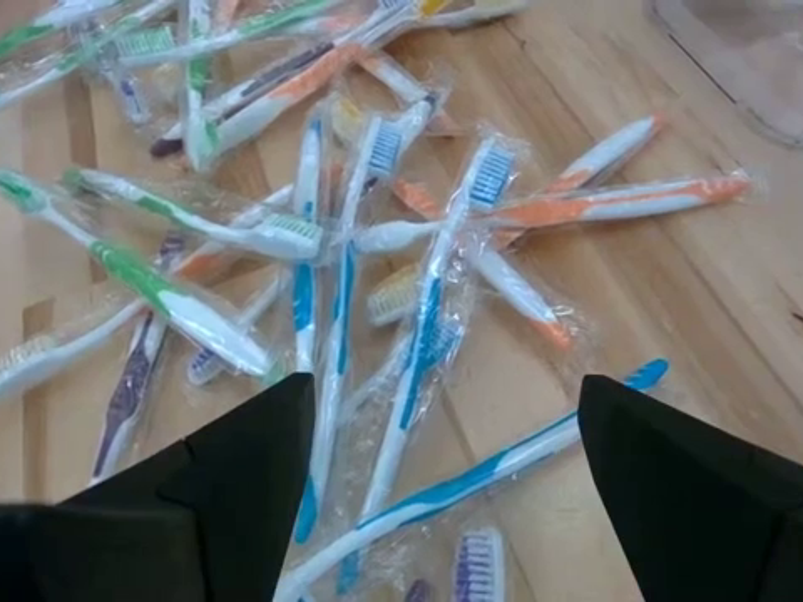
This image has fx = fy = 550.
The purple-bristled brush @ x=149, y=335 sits 17.9 centimeters from the gripper's fingertips.
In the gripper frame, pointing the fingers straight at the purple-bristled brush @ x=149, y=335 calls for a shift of 12.1 centimeters to the left and 4.2 centimeters down.
